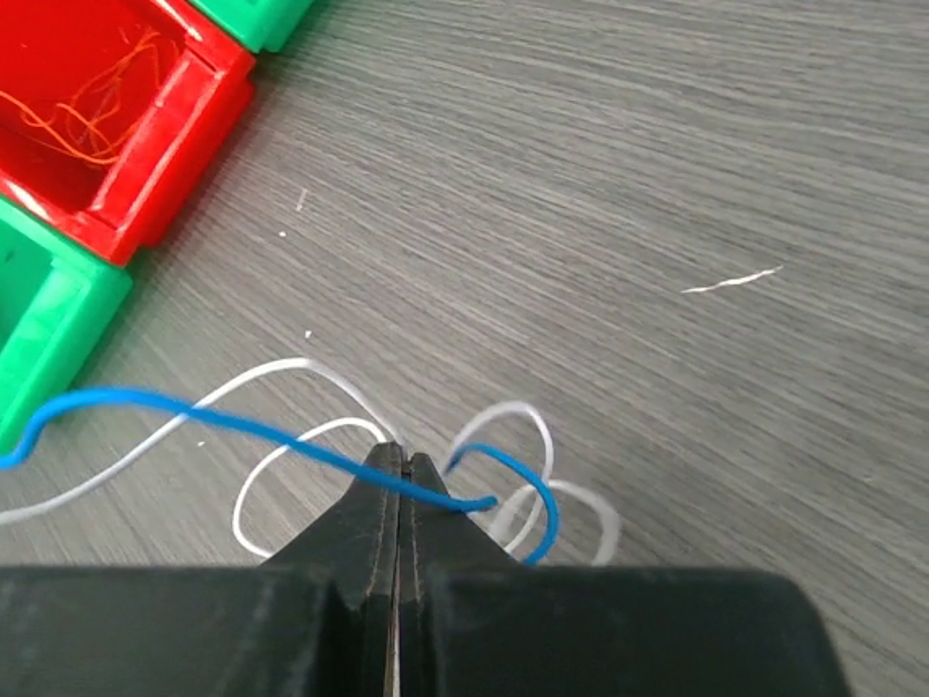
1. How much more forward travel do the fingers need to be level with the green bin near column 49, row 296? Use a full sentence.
In the gripper's forward direction, the gap from the tips to the green bin near column 49, row 296 measures 15.0cm.
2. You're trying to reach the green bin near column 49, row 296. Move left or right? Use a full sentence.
Compared with the jaws, the green bin near column 49, row 296 is off to the left.
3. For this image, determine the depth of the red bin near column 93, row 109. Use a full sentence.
The red bin near column 93, row 109 lies at roughly 39.6cm from the camera.
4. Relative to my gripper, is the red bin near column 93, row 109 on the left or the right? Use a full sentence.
To line up with the red bin near column 93, row 109, the gripper must shift left.
